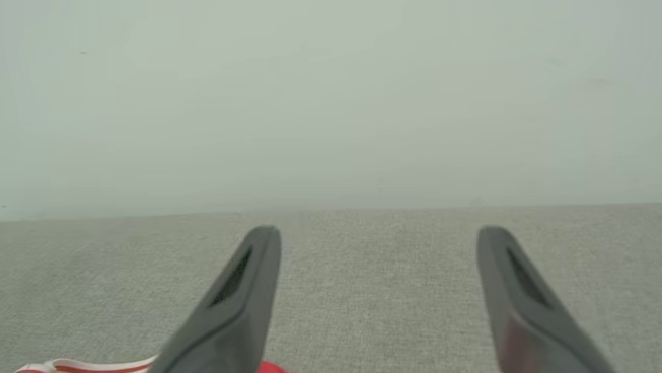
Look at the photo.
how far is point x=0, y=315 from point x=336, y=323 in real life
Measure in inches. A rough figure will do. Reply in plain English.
The distance separating point x=336, y=323 and point x=0, y=315 is roughly 11 inches.
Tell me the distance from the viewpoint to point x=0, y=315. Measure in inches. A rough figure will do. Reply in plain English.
From the lens, point x=0, y=315 is about 17 inches away.
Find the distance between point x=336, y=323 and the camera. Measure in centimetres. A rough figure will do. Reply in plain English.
In this image, the depth of point x=336, y=323 is roughly 34 centimetres.
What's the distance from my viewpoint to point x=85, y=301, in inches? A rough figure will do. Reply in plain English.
Point x=85, y=301 has a depth from the camera of 17 inches.
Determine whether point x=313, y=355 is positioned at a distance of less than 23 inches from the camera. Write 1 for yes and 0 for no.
1
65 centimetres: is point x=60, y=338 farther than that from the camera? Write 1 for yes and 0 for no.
0
